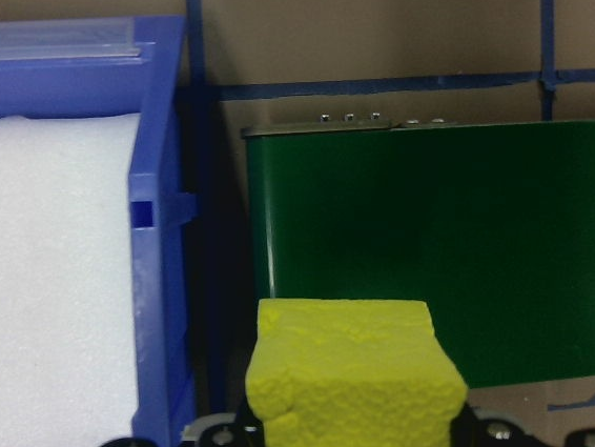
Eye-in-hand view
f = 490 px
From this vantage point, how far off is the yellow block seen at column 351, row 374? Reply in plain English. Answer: Looks like 130 mm.
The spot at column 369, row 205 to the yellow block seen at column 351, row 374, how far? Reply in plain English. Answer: roughly 132 mm
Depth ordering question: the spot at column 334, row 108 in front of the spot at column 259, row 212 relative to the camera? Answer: no
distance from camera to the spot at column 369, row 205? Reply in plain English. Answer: Roughly 250 mm.
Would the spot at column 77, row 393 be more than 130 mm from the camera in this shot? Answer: yes
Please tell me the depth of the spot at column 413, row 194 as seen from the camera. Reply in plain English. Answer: I'd say 251 mm.
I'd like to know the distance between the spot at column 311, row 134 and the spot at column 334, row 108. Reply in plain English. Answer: roughly 80 mm
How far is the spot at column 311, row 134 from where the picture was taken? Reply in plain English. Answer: I'd say 244 mm.
